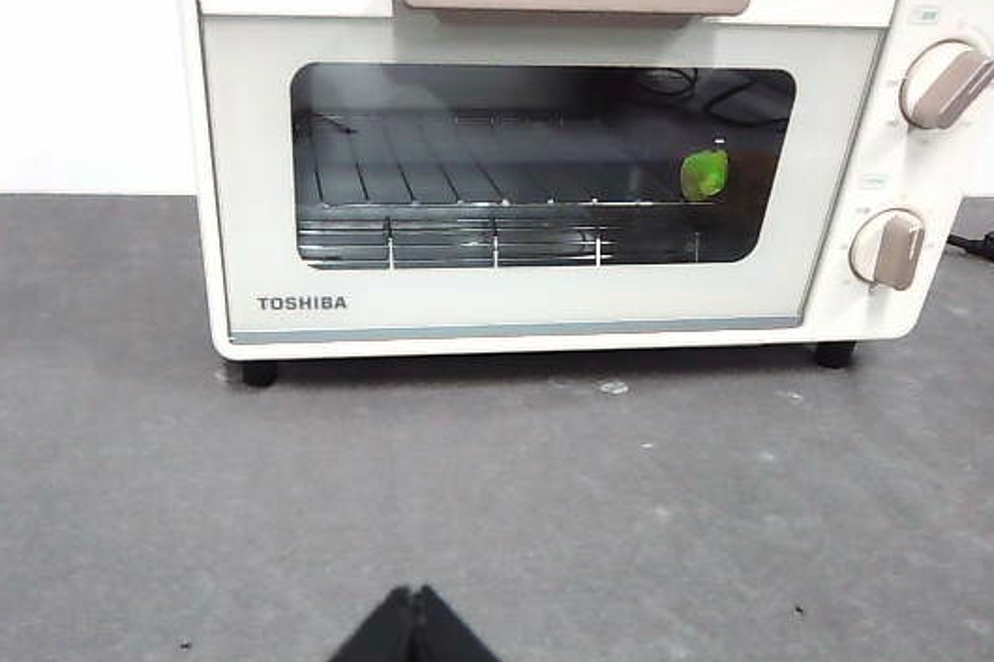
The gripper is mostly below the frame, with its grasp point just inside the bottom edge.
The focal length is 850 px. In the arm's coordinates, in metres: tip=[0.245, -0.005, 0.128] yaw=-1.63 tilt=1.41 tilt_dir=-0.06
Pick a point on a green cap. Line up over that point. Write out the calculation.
Green cap: pixel (707, 175)
Spot straight below the gripper: below the picture
Offset right in the picture ≈ 0.136 m
Offset up in the picture ≈ 0.318 m
Picture right, in the arm's axes = (cos(yaw), sin(yaw)) = (cos(-1.63), sin(-1.63)) = (-0.059, -0.998)
Picture up, in the arm's axes = (-sin(yaw), cos(yaw)) = (0.998, -0.059)
Move = offset right * picture right + offset up * picture up = 0.136 * (-0.059, -0.998) + 0.318 * (0.998, -0.059) = (0.309, -0.154) m
Target = tip + move = (0.245, -0.005) + (0.309, -0.154) = (0.554, -0.159) m
Length of the move = sqrt(0.309^2 + (-0.154)^2) = 0.345 m
Lined up before the move (within 0.02 m)? 0.345 >= 0.02, so no
